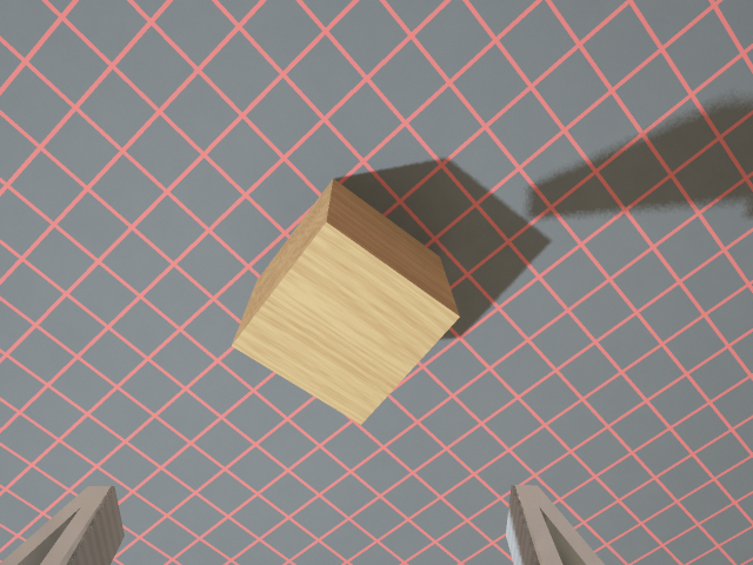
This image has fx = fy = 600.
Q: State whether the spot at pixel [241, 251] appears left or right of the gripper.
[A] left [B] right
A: [A]
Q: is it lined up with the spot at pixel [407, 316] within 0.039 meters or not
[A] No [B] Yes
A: [B]
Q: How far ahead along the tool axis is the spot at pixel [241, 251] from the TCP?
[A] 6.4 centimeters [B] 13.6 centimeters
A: [B]
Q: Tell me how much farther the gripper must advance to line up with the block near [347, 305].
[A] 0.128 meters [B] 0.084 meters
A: [B]
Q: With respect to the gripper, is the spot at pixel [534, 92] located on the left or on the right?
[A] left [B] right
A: [B]
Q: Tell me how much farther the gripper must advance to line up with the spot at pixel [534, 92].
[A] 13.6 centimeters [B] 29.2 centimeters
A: [A]
